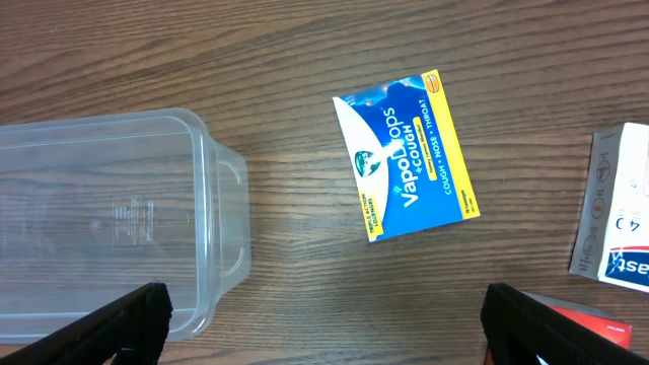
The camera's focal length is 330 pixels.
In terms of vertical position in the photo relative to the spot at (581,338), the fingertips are further up.
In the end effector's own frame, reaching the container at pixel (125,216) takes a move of 0.181 meters to the left, 0.083 meters down and 0.186 meters forward.
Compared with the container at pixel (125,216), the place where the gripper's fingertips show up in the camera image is lower.
